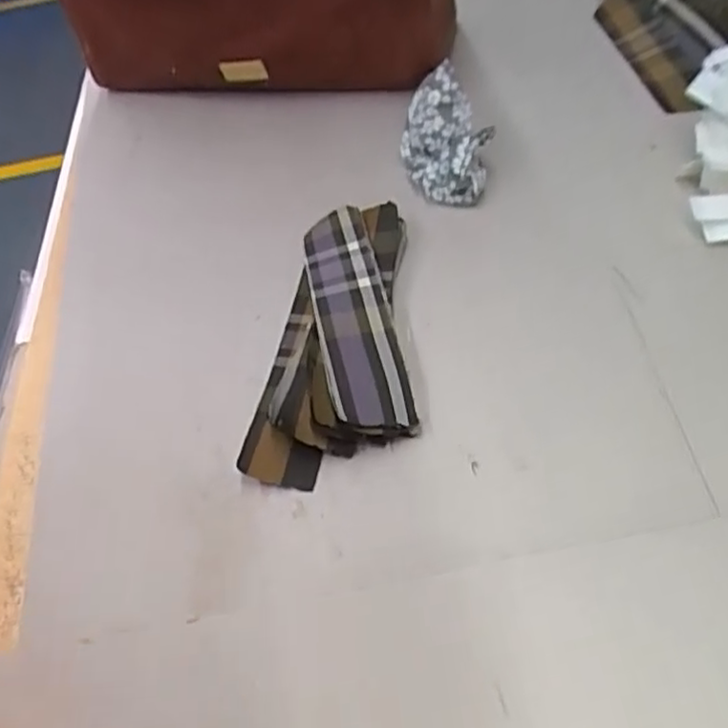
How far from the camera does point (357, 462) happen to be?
280mm

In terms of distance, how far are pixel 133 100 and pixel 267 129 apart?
0.308 feet

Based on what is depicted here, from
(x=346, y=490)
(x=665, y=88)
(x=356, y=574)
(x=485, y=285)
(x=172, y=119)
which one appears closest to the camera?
(x=356, y=574)

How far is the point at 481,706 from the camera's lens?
215 mm

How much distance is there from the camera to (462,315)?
0.326 meters

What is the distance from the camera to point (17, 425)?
0.986 feet

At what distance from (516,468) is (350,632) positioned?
0.291ft

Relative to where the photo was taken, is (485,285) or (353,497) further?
(485,285)

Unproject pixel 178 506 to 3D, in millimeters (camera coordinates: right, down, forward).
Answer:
(-72, 55, 271)

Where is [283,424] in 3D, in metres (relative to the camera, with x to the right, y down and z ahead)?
(-0.032, 0.024, 0.278)

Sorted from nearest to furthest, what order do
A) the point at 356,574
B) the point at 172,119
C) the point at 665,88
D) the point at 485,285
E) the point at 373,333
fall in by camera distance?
the point at 356,574
the point at 373,333
the point at 485,285
the point at 665,88
the point at 172,119

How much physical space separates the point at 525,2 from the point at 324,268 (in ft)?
1.084

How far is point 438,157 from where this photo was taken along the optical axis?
1.221 ft

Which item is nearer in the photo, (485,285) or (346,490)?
(346,490)

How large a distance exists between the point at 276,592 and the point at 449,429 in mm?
95

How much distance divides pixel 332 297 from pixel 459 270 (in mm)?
67

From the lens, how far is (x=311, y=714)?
21.8 centimetres

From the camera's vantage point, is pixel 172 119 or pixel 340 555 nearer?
pixel 340 555

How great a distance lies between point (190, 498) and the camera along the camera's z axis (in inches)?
10.70

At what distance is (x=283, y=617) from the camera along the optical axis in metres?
0.238

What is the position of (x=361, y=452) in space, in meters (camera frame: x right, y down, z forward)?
(-0.001, 0.036, 0.282)

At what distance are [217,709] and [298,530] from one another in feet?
0.216

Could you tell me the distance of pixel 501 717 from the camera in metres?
0.212
